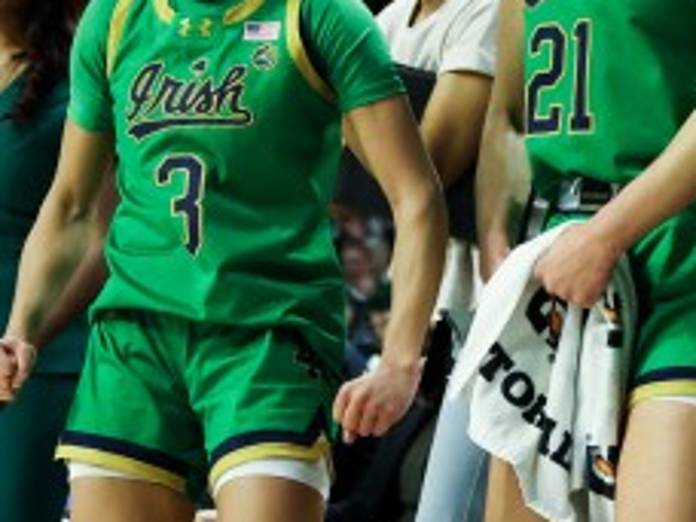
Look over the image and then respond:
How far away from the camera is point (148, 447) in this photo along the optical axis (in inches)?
172

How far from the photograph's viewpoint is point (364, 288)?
12897mm

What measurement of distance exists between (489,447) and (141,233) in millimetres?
867

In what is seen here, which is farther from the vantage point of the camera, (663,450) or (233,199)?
(233,199)

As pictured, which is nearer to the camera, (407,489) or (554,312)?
(554,312)

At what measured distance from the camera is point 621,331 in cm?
381

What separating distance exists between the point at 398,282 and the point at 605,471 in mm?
669

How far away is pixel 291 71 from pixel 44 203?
0.60m

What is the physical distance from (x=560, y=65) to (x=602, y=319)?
1.21 feet

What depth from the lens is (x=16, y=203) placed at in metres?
5.15

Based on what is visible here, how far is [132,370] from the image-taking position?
14.6 ft

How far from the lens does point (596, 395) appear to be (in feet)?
12.5

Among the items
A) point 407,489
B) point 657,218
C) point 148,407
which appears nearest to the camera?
point 657,218

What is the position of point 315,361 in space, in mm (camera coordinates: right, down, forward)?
(-48, 153, 4452)

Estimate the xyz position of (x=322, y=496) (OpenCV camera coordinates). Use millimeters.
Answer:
(-39, 354, 4413)

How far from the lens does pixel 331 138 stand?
457cm

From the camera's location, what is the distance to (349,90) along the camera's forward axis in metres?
4.46

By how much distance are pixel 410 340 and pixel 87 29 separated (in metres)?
0.81

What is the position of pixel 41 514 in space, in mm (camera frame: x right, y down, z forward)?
(-521, 430, 5010)

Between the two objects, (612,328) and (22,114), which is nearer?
(612,328)

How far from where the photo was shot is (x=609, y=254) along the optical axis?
367cm

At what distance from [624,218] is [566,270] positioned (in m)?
0.10

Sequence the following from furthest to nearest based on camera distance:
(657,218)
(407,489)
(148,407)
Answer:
1. (407,489)
2. (148,407)
3. (657,218)
